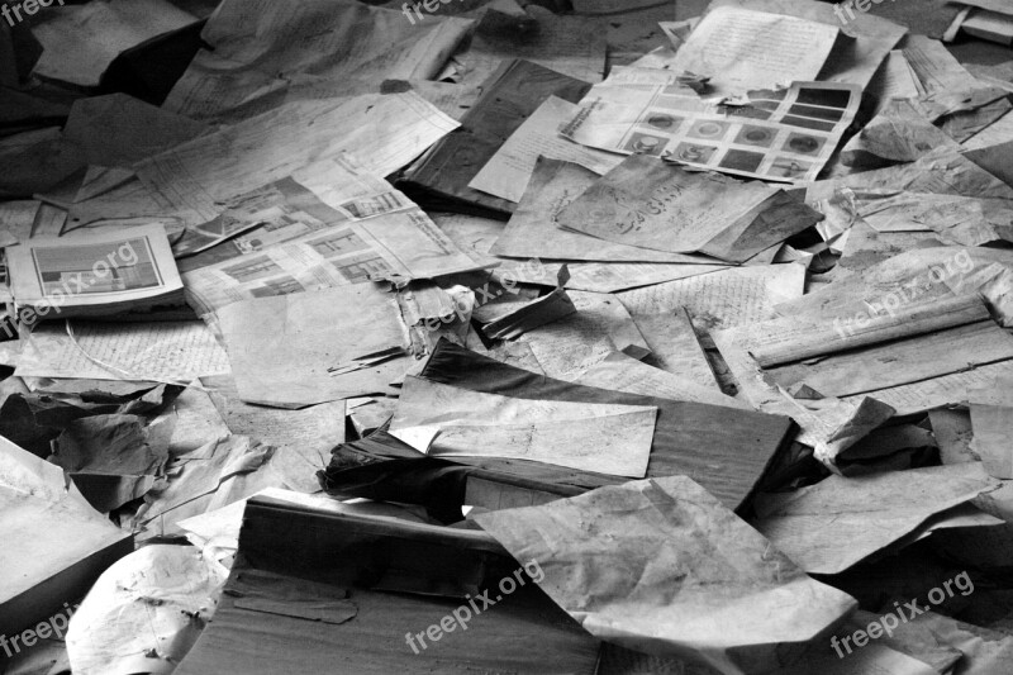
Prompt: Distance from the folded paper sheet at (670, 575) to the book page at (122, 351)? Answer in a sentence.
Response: The real-world distance between the book page at (122, 351) and the folded paper sheet at (670, 575) is approximately 0.72 metres.

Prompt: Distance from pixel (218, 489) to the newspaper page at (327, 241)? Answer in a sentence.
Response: The real-world distance between the newspaper page at (327, 241) and pixel (218, 489) is approximately 0.46 metres.

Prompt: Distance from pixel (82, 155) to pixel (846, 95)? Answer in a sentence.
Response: The real-world distance between pixel (846, 95) and pixel (82, 155) is approximately 0.96 metres.

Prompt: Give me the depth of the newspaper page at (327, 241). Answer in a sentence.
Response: The newspaper page at (327, 241) sits 1.84 metres from the camera.

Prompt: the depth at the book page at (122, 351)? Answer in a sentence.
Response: The camera is separated from the book page at (122, 351) by 1.68 metres.

